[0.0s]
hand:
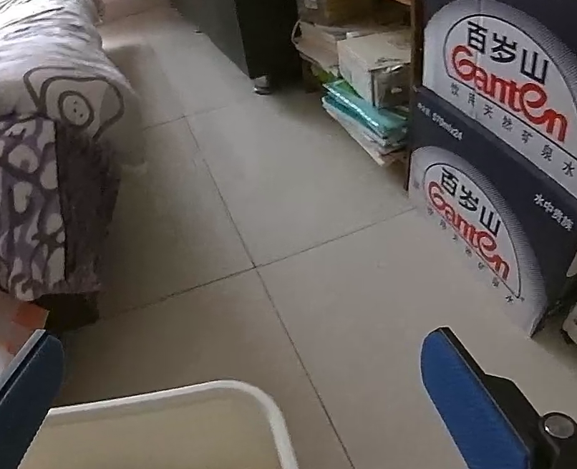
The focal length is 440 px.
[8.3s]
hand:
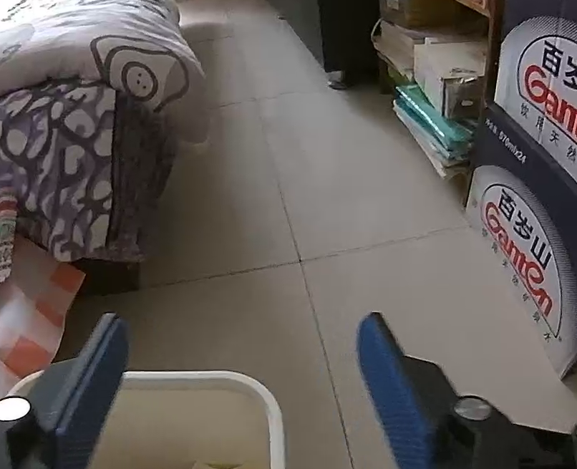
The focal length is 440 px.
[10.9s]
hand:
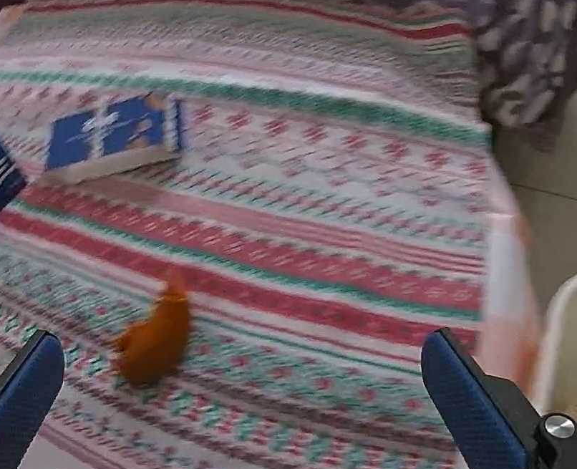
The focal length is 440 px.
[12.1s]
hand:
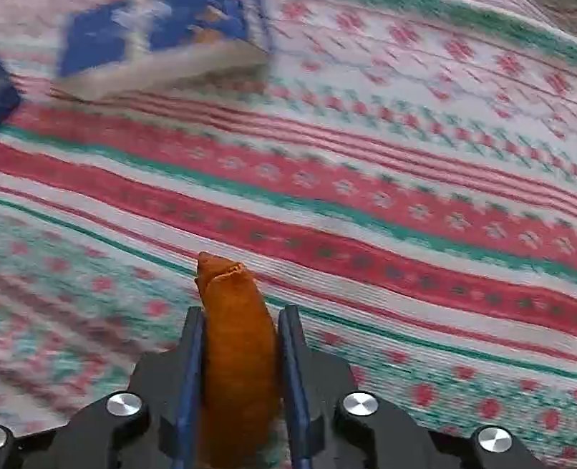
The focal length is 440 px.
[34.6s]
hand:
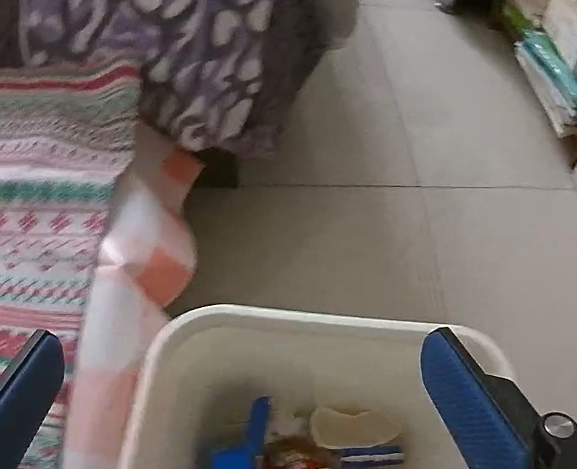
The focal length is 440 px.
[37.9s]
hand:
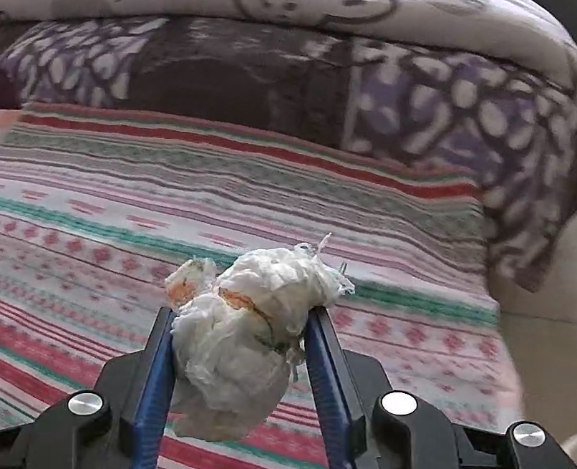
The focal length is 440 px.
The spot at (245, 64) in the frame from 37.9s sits 46.0 cm from the camera.
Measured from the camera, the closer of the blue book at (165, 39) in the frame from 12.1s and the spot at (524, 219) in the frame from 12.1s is the spot at (524, 219) in the frame from 12.1s.
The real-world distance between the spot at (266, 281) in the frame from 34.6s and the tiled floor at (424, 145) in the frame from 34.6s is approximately 36.5 cm.
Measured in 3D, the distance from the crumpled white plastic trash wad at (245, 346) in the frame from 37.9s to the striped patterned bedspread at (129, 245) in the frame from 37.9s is 27.5 cm.
